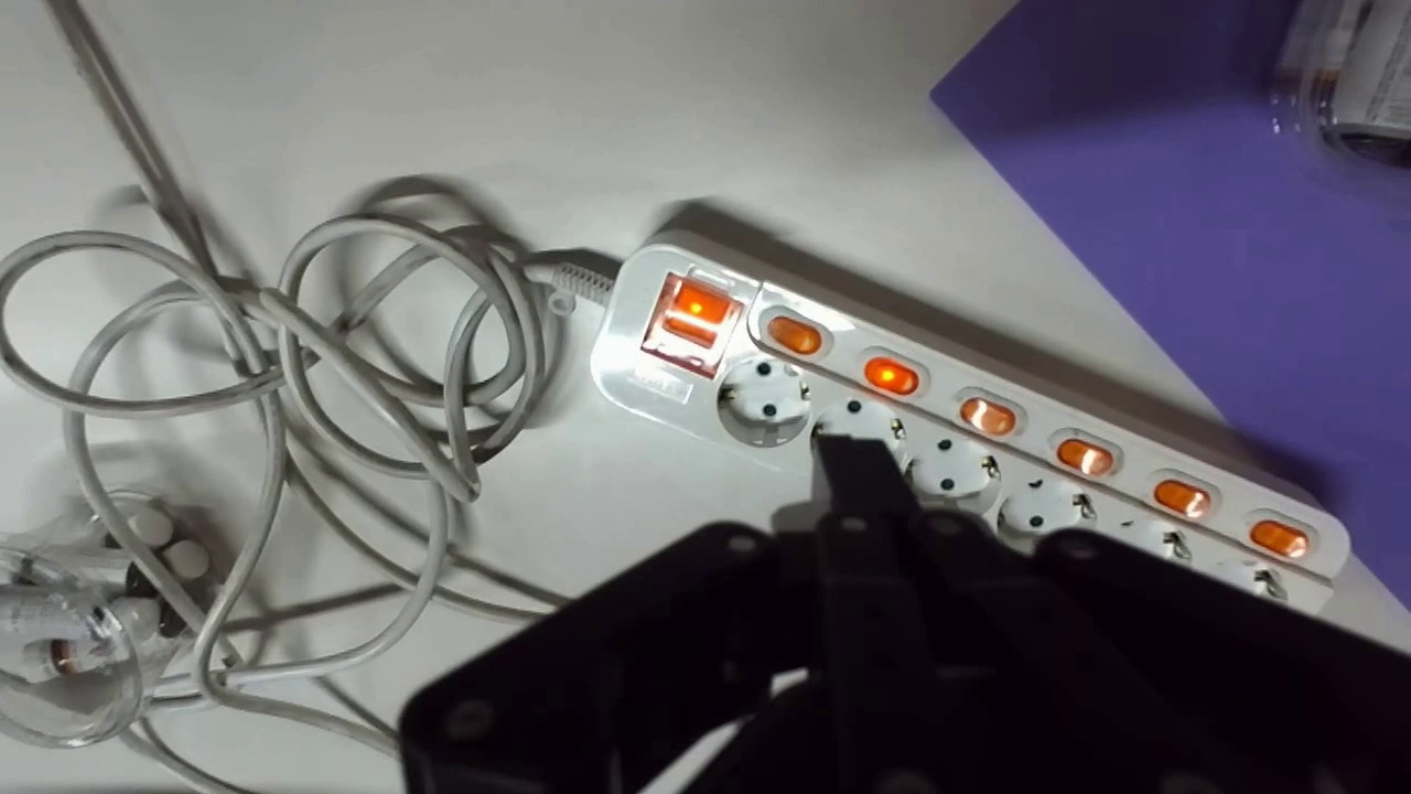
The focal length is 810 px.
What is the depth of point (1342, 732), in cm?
9.2
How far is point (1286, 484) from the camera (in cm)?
33.8
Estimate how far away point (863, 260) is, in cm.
34.7
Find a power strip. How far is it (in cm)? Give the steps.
Position in the image: (940, 399)
Opposite edges: (611, 303), (1330, 588)
Apparent size = √((1330 - 611)² + (588 - 303)²) = 773 px
Physical size ≈ 31.1 cm
Distance from the camera = focal length · physical size / apparent size = 810 · 31.1 / 773 = 32.6 cm
